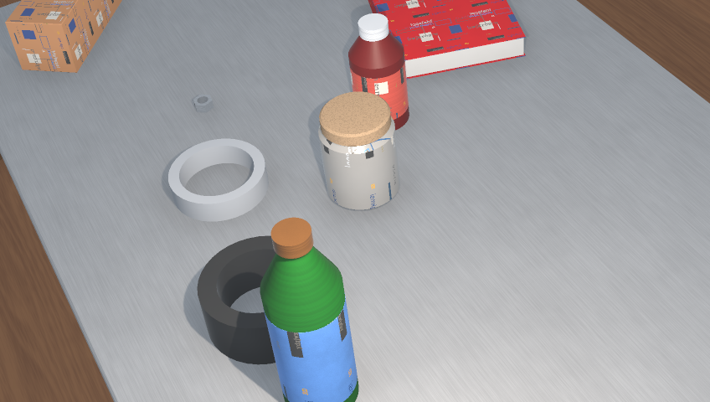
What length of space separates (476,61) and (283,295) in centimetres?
51.4

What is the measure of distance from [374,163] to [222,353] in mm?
228

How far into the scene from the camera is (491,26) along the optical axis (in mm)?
1290

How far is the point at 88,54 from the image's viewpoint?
1372mm

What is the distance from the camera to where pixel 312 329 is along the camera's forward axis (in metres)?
0.875

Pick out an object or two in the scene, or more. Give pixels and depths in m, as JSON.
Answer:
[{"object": "jar", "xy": [359, 151], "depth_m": 1.075}, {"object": "bottle", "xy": [380, 65], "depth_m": 1.157}]

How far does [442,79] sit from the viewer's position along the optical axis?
1271mm

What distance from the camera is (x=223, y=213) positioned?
1134mm

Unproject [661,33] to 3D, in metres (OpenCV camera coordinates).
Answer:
(0.674, -0.367, 2.538)

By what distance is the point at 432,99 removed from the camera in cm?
124.8

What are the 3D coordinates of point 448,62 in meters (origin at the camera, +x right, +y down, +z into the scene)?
(0.103, -0.153, 1.276)

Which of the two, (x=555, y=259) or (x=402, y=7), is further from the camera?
(x=402, y=7)

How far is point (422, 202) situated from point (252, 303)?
0.200m

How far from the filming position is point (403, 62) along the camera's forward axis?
1175mm

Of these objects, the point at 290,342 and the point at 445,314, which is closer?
the point at 290,342

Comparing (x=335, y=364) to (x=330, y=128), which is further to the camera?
(x=330, y=128)

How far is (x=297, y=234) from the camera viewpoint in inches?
33.25

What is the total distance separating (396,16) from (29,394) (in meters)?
1.034
